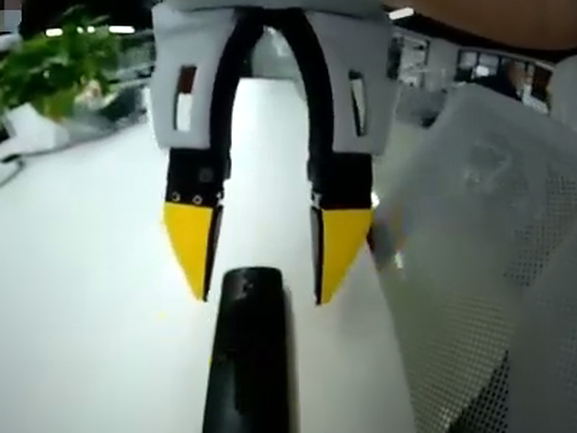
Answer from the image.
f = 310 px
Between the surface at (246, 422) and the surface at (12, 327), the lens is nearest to the surface at (246, 422).
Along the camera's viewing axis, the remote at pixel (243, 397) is 4.6 inches out.
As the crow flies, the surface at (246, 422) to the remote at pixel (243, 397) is 0.5 inches.
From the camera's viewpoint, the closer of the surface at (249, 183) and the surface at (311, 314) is the surface at (311, 314).
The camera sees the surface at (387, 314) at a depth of 7.1 inches.
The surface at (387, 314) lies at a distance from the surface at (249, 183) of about 8.1 inches.
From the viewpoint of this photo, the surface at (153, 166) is 14.9 inches away.
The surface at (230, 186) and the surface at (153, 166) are 5.3 inches apart.
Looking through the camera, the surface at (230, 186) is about 12.7 inches away.
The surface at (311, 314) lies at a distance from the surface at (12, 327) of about 8.6 inches.
